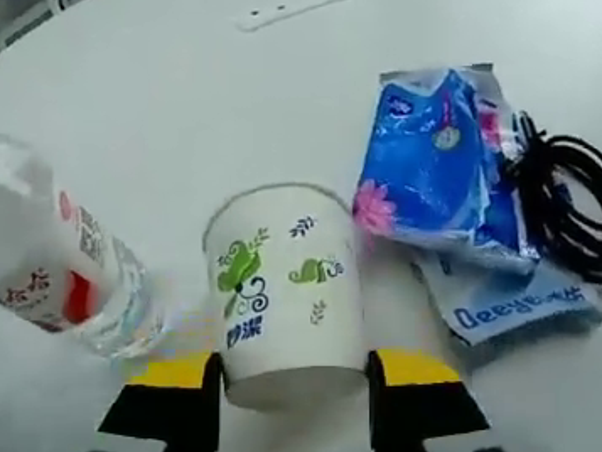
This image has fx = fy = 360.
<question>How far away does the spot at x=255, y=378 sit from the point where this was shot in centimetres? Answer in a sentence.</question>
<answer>The spot at x=255, y=378 sits 10.6 cm from the camera.</answer>
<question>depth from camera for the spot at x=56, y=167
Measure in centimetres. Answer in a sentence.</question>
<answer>The distance between the camera and the spot at x=56, y=167 comes out to 28.4 cm.</answer>
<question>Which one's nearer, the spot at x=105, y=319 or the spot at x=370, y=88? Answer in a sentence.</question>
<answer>Of the spot at x=105, y=319 and the spot at x=370, y=88, the camera is closer to the spot at x=105, y=319.</answer>
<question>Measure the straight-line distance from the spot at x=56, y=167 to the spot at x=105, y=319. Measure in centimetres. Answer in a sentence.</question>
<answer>The distance separating the spot at x=56, y=167 and the spot at x=105, y=319 is roughly 23.8 cm.</answer>
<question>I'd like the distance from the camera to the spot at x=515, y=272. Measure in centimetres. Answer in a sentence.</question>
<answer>From the viewpoint of this photo, the spot at x=515, y=272 is 17.1 cm away.</answer>
